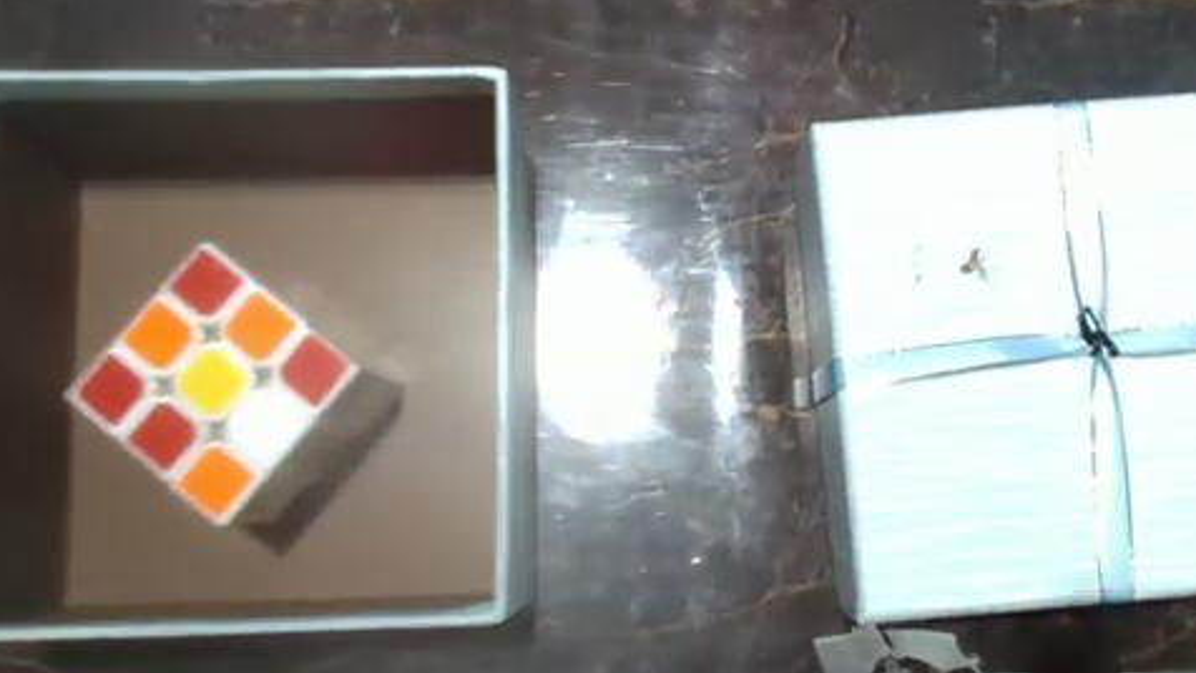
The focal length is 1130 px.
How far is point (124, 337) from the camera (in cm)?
30.4
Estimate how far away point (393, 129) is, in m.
0.34
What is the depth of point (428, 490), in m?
0.36
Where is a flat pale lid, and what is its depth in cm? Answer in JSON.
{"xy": [1074, 350], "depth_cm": 33.8}
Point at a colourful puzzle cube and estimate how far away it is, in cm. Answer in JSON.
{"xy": [217, 382], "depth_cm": 30.3}
